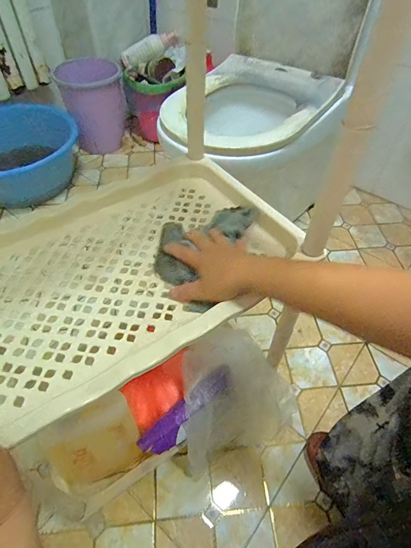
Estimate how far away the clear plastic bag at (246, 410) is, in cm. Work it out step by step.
Edges: (186, 444), (292, 388)
Actual span: about 22.8 cm
Span in pixels = sqrt((292 - 186)^2 + (444 - 388)^2) = 120 px
Focal length: about 340 px
Depth = focal length * actual span / span in pixels = 340 * 22.8 / 120 = 64.6 cm
